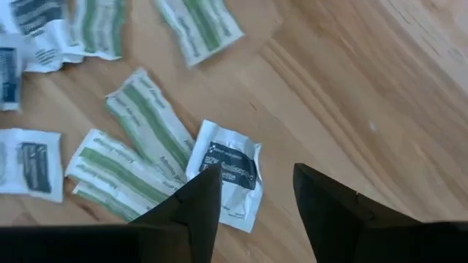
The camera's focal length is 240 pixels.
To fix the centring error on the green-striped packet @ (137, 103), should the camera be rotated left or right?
left
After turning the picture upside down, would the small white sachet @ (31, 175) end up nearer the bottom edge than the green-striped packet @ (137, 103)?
no
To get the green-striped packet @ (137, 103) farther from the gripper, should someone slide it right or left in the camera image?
left
